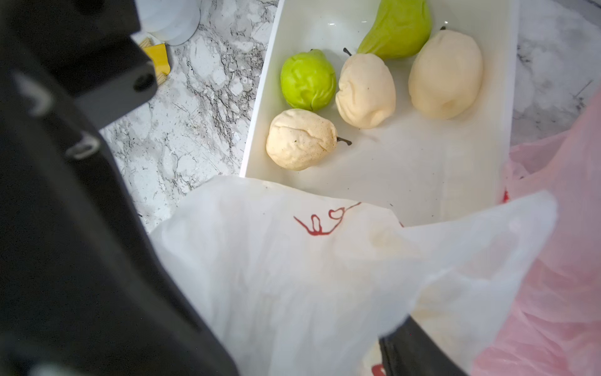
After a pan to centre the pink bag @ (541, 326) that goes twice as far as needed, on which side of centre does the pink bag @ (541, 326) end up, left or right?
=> Left.
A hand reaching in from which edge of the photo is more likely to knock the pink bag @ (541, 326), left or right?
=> Right.
